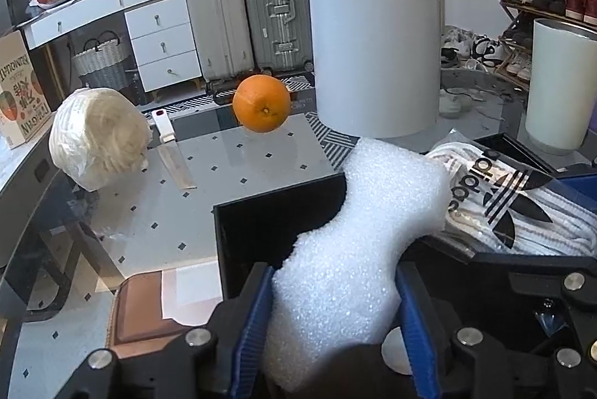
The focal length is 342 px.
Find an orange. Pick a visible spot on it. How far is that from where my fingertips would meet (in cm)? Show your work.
Where the fingertips would meet: pixel (334, 271), depth ≈ 13.1 cm
Orange: pixel (261, 104), depth ≈ 33.8 cm
Forward = object depth − fingertip depth = 33.8 − 13.1 = 20.7 cm
Right of the fingertips ≈ -7.5 cm
Down from the fingertips ≈ -11.5 cm
Distance = √(forward² + right² + down²) = √(20.7² + (-7.5)² + (-11.5)²) = 24.8 cm
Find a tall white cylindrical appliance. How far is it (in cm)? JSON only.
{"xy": [374, 24], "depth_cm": 28.6}
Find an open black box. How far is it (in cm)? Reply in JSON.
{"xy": [276, 224], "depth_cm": 16.3}
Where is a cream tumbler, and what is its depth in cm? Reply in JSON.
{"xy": [566, 86], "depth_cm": 25.7}
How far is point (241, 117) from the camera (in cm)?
34.7
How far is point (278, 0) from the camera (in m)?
1.57
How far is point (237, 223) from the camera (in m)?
0.16
